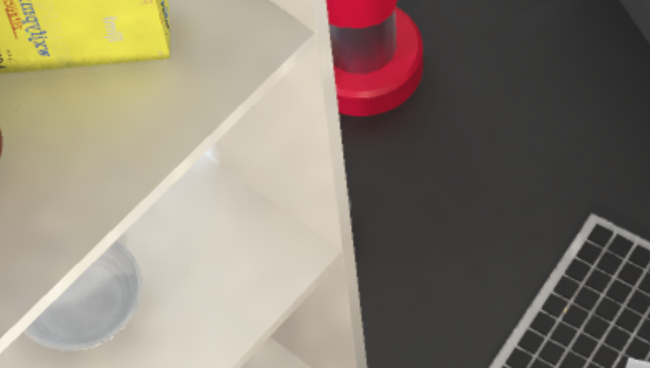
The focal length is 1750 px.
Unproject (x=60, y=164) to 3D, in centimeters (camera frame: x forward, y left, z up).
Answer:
(92.9, 13.9, 1.0)

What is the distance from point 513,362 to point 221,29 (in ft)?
1.668

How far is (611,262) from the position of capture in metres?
1.417

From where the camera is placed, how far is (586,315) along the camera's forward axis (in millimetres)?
1393

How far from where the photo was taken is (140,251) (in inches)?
46.43

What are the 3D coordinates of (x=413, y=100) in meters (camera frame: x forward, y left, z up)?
(1.536, -0.078, 0.074)

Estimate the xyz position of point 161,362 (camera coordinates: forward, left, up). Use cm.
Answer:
(113.4, 10.5, -11.5)

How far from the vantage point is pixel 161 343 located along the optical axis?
3.743 feet

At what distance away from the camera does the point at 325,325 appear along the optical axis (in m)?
1.298

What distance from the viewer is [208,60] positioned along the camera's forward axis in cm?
95.9

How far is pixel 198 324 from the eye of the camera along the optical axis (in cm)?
114.7

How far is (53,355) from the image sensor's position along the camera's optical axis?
3.747 ft

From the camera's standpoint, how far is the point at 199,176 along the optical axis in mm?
1208
